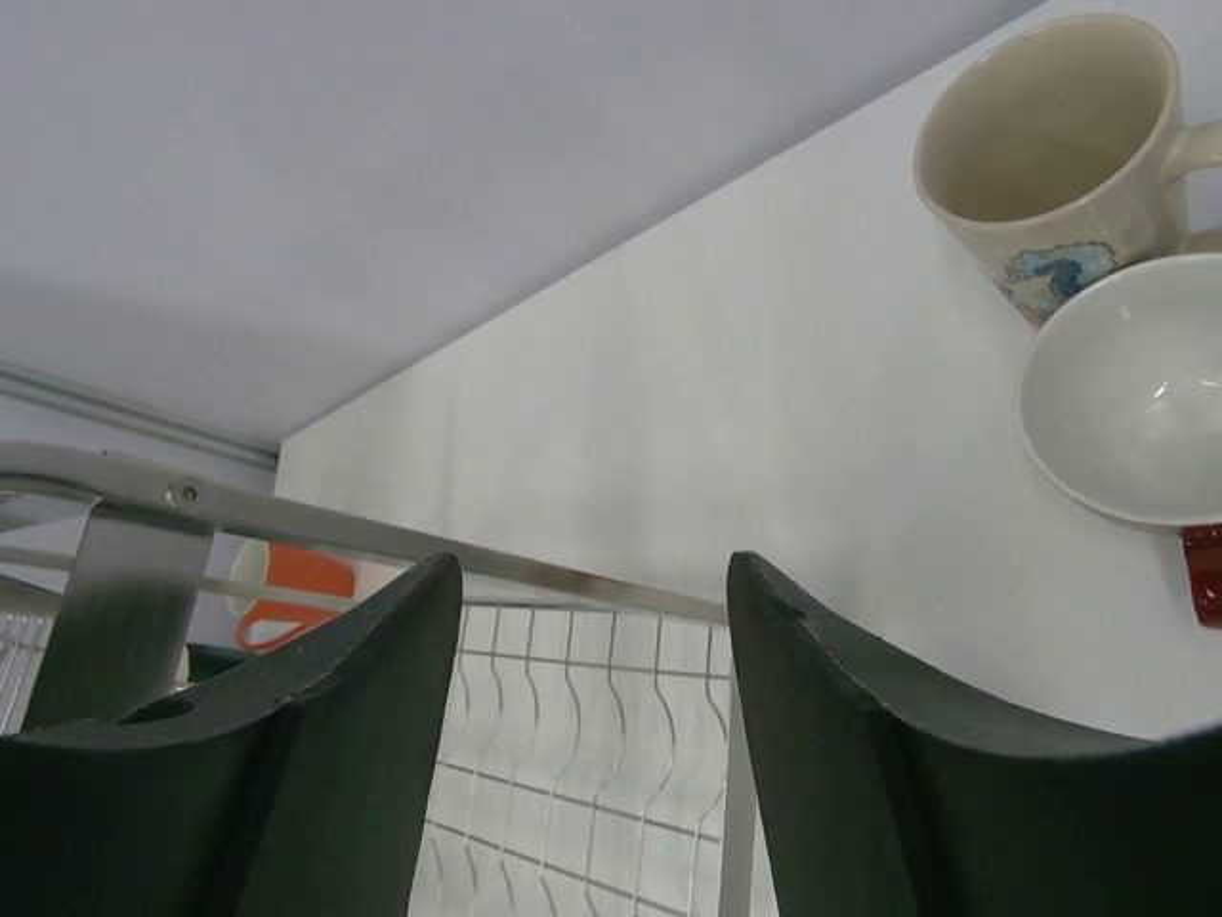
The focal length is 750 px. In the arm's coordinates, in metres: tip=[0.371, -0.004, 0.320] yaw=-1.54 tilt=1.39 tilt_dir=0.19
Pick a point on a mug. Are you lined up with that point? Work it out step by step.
Mug: pixel (1058, 148)
Where the gripper would land if it went straight down: (1015, 717)
Error right in the picture ≈ 0.095 m
Error up in the picture ≈ 0.229 m
Picture right, in the arm's axes = (cos(yaw), sin(yaw)) = (cos(-1.54), sin(-1.54)) = (0.031, -1.000)
Picture up, in the arm's axes = (-sin(yaw), cos(yaw)) = (1.000, 0.031)
Move = error right × picture right + error up × picture up = 0.095 × (0.031, -1.000) + 0.229 × (1.000, 0.031) = (0.232, -0.088) m
Target = tip + move = (0.371, -0.004) + (0.232, -0.088) = (0.603, -0.092) m
Distance to move = √(0.232² + (-0.088)²) = 0.248 m
Lined up (within 0.02 m)? 0.248 ≥ 0.02, so no
